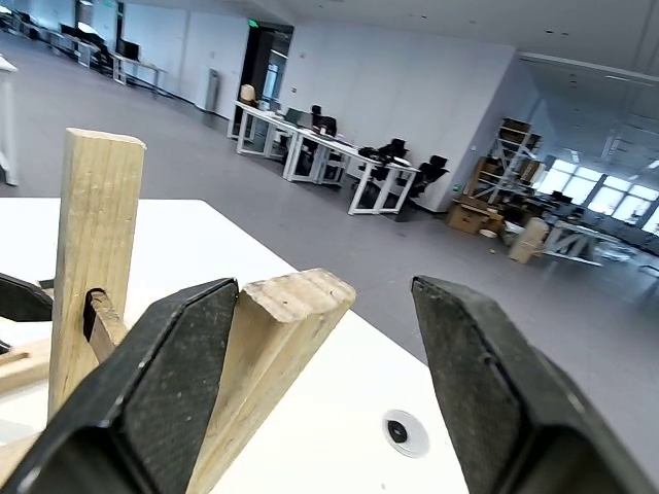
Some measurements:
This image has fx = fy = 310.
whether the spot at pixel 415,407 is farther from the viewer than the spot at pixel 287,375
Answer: yes
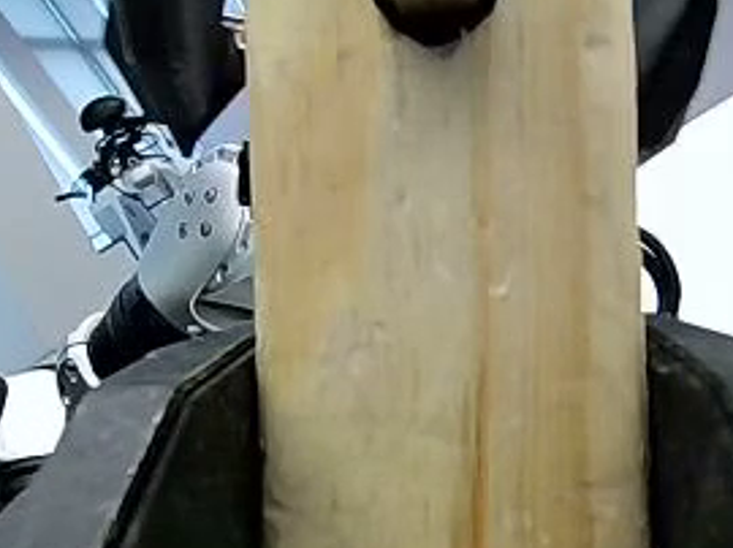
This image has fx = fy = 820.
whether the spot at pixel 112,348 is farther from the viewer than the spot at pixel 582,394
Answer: yes
